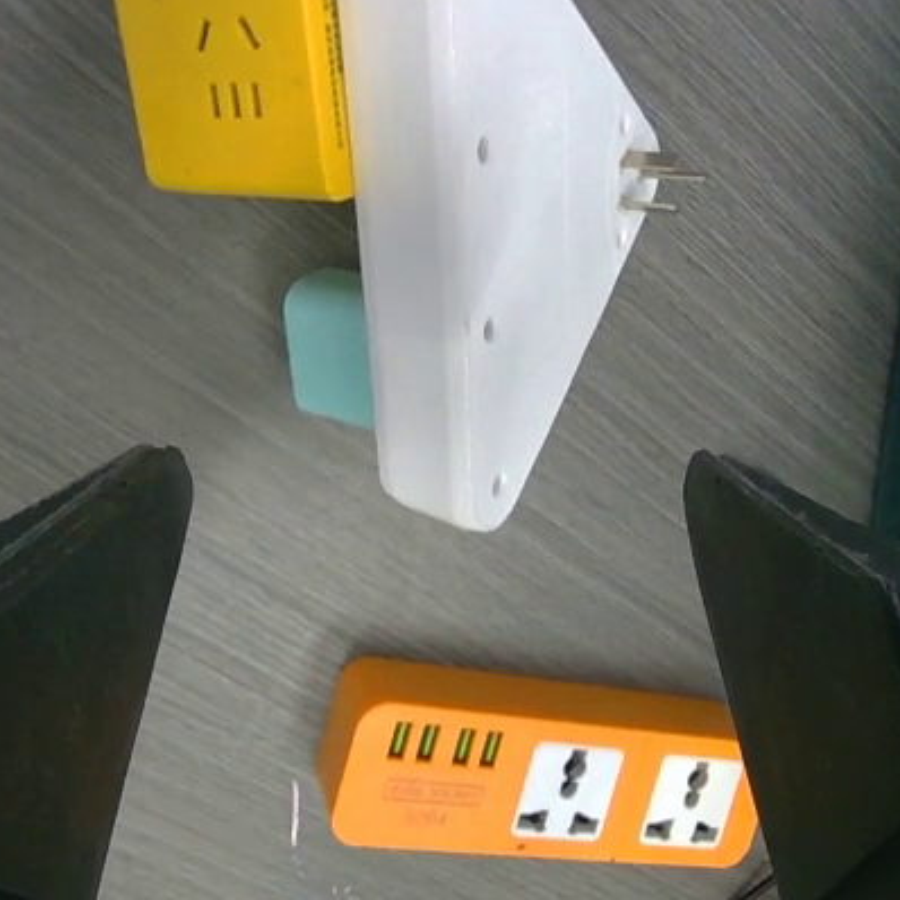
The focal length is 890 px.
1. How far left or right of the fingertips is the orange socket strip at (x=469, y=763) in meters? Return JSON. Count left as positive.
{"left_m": -0.008}
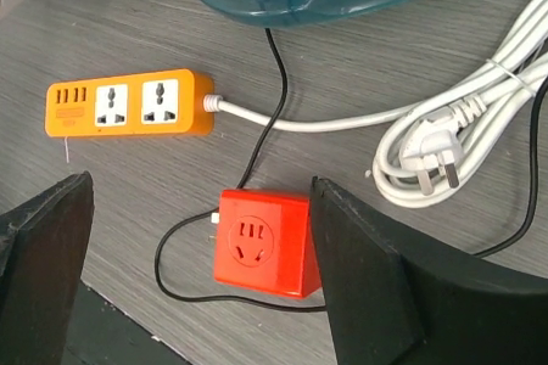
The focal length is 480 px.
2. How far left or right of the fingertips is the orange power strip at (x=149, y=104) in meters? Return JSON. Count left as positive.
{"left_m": 0.043}
